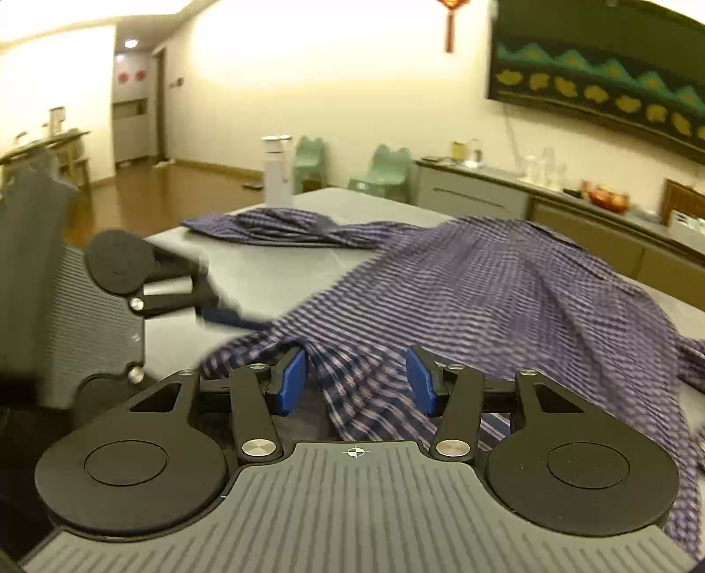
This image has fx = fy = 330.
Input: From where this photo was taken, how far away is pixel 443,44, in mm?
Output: 1551 mm.
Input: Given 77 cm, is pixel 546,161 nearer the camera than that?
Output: No.
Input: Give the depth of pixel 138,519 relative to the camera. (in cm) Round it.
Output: 4 cm.
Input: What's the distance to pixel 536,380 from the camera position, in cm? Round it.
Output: 9 cm.
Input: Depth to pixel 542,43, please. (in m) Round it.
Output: 1.12 m.
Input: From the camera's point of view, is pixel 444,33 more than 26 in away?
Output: Yes.
